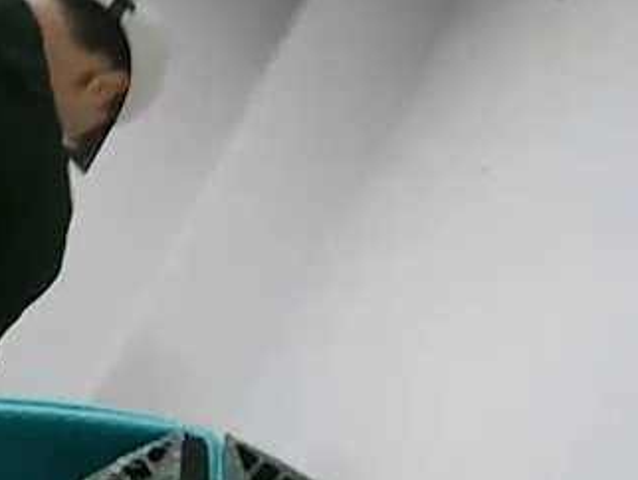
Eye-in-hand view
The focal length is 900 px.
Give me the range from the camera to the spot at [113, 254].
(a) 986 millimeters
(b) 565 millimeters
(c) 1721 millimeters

(c)

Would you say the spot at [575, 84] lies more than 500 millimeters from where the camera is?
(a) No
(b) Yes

(b)

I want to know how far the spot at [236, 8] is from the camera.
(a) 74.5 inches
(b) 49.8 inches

(a)

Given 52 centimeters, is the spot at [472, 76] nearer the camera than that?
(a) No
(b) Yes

(a)

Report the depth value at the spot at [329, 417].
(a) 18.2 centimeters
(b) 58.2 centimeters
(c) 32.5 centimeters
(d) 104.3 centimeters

(d)

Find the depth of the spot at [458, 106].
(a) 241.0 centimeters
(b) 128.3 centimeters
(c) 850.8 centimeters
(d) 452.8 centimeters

(b)

